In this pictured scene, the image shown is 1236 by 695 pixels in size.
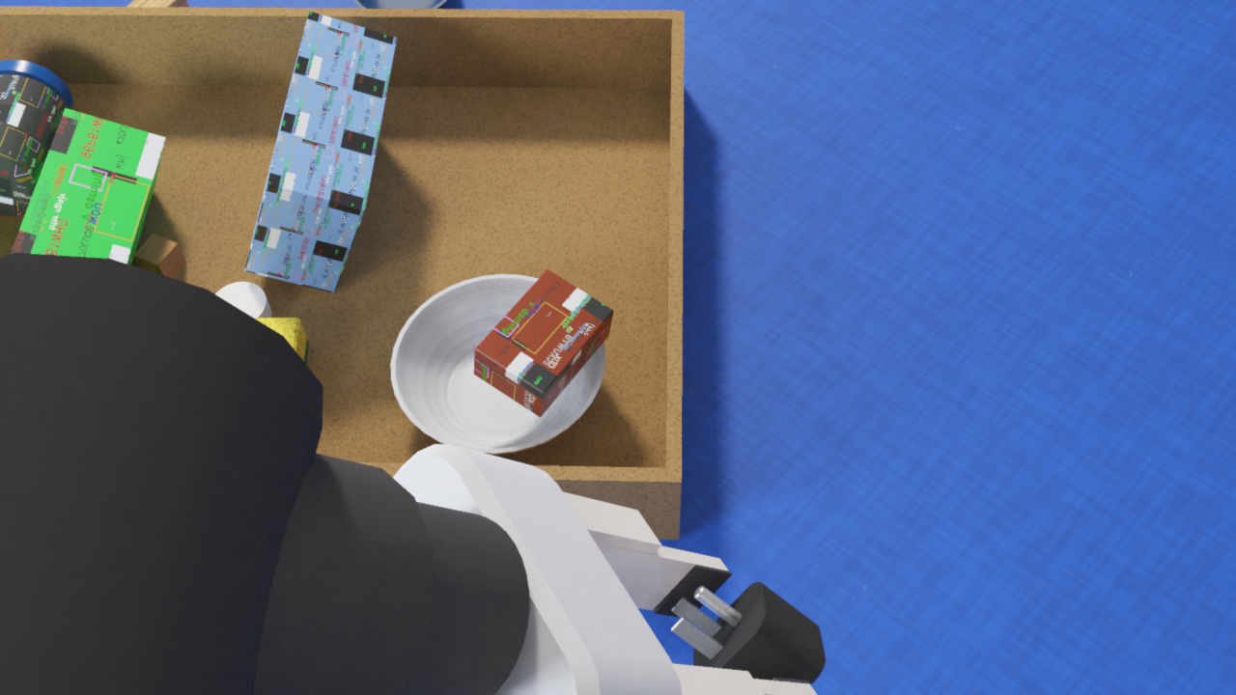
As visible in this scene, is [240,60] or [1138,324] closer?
[1138,324]

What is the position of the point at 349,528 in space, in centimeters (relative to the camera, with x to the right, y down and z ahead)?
(-5.7, 3.8, 27.7)

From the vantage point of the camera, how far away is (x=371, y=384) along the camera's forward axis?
2.890ft

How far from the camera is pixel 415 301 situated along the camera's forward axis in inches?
36.20

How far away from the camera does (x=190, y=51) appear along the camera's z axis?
1017 millimetres

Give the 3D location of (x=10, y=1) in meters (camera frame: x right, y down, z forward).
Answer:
(-0.518, -0.295, 1.112)

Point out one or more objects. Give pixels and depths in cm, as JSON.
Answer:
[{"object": "block", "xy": [160, 256], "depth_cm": 91.9}]

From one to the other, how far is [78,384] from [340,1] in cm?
93.1

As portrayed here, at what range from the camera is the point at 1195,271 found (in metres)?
0.924

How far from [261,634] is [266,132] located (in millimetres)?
818

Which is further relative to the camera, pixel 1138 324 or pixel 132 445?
pixel 1138 324

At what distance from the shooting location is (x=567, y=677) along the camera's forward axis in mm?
315

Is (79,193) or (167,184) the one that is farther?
(167,184)

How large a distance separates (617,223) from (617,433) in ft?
0.586

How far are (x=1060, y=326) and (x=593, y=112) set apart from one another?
0.385 metres

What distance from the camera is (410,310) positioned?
0.915 m

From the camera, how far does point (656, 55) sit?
1.004 m

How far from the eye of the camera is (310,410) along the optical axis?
273 millimetres
